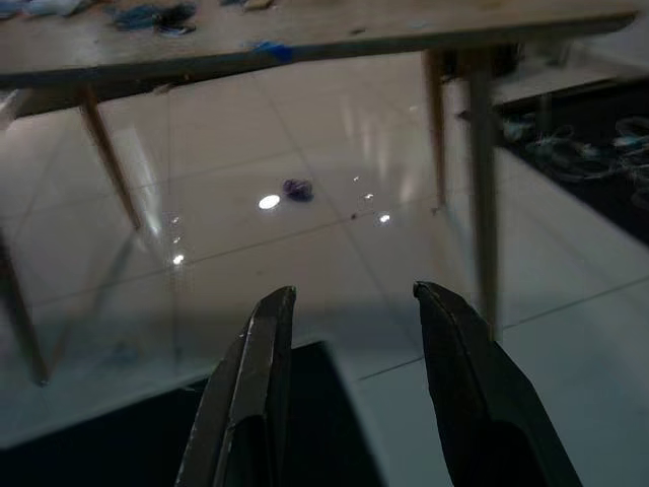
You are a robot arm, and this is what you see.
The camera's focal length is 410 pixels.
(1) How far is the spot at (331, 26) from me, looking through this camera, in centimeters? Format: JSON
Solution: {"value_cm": 51.9}
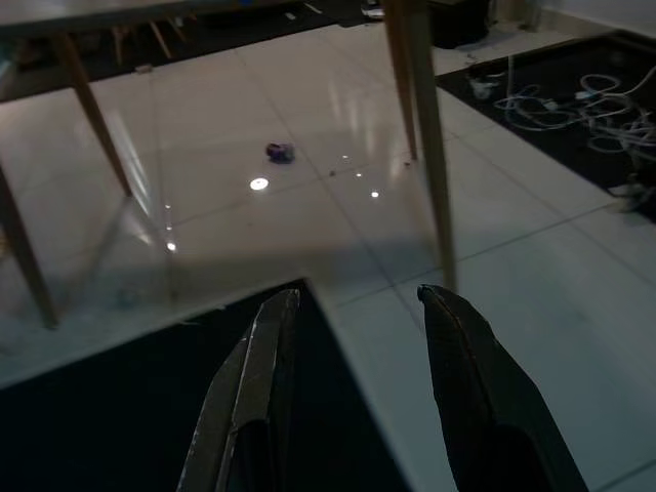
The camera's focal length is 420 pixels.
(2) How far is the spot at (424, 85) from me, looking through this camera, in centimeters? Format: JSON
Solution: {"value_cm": 75.8}
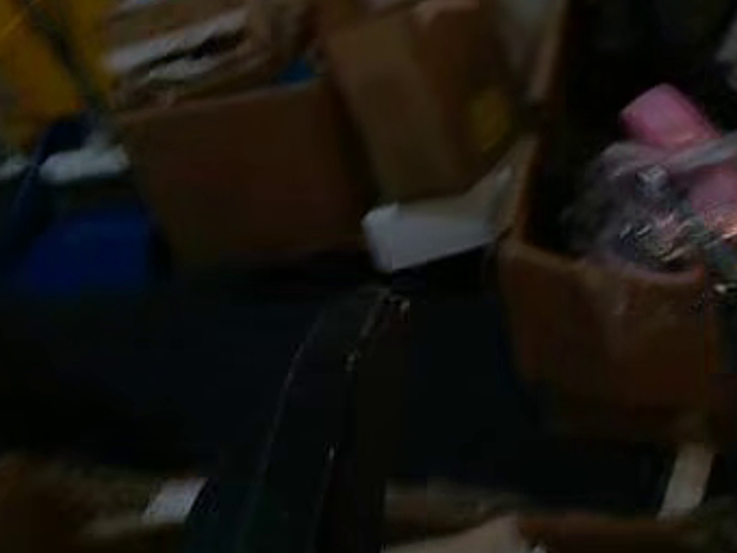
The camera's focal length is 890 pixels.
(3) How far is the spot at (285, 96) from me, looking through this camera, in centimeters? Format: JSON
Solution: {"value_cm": 96.0}
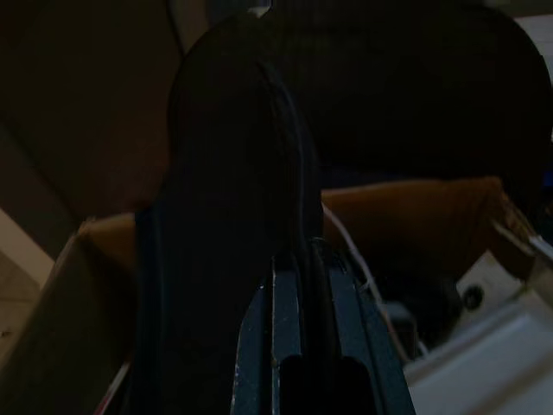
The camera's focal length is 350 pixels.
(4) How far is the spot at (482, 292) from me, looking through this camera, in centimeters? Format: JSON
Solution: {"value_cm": 28.4}
